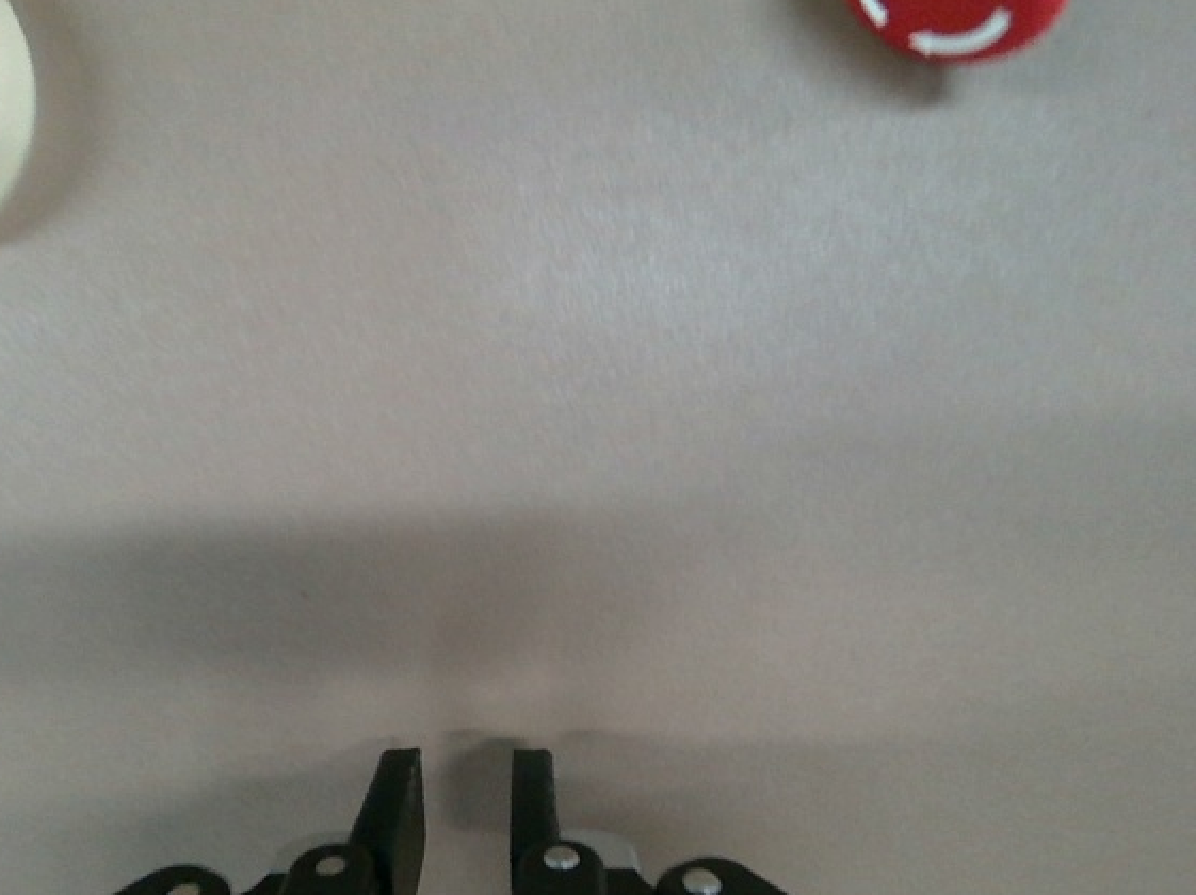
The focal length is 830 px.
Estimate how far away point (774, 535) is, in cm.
16.3
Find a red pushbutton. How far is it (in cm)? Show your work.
Pixel: (947, 22)
Edges: (864, 21), (1056, 21)
Size in pixels = 1056 − 864 = 192 px
Real size ≈ 3.0 cm
Depth = focal length × real size ÷ size in pixels = 830 × 3.0 ÷ 192 = 13.0 cm
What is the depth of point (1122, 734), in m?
0.165
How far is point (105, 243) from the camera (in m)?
0.160
